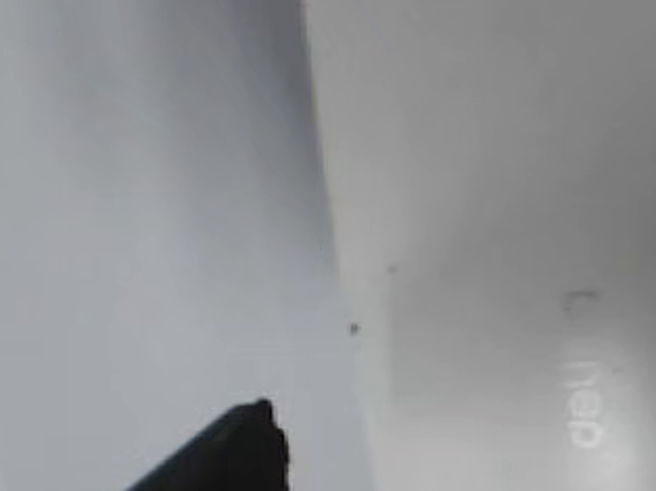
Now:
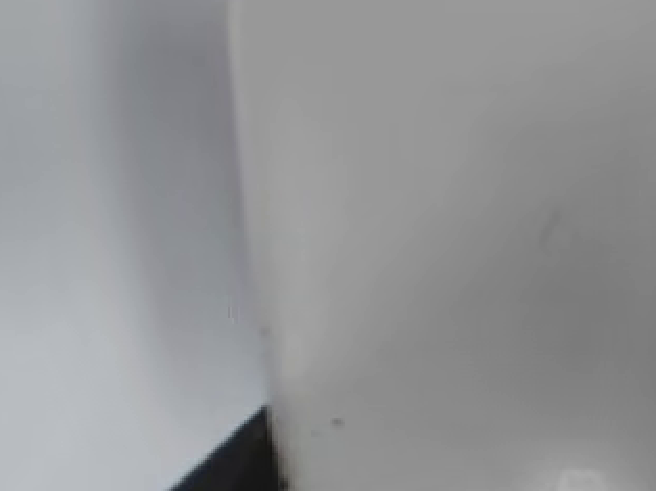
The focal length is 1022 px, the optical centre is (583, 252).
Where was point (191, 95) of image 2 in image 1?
[273, 39]
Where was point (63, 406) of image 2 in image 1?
[173, 313]
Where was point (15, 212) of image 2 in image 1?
[134, 145]
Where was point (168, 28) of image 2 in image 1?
out of view
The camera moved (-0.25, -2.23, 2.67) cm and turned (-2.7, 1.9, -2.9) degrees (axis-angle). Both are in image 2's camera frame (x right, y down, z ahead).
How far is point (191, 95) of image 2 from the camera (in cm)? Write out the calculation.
Match in image 1: (273, 39)
Lens distortion: small
Corrected for the turn = (273, 39) rotated by (2.7, -1.9, 2.9) degrees = (245, -31)
Parallax in y = -31 - 95 = -126 px
Pixels from centre = -31 - 252 = -283 px
Depth = (focal length · move down - pixels from centre · move ahead) / parallax = (1022 · (-2.23) - (-283) · 2.67) / (-126) = (-2279.06 - (-755.61)) / (-126) = -1523.45 / (-126) = 12.1 cm
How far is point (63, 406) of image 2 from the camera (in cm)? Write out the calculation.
Match in image 1: (173, 313)
Lens distortion: small
Corrected for the turn = (173, 313) rotated by (2.7, -1.9, 2.9) degrees = (132, 243)
Parallax in y = 243 - 406 = -163 px
Pixels from centre = 243 - 252 = -9 px
Depth = (focal length · move down - pixels from centre · move ahead) / parallax = (1022 · (-2.23) - (-9) · 2.67) / (-163) = (-2279.06 - (-24.03)) / (-163) = -2255.03 / (-163) = 13.8 cm
